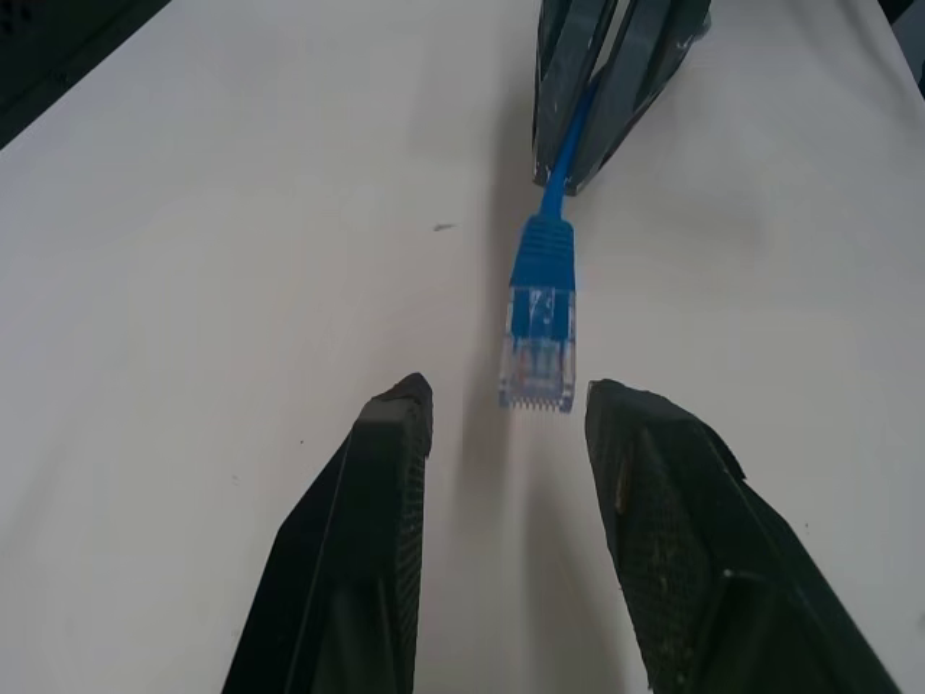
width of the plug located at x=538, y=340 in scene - 1 cm
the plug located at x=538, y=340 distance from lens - 10 cm
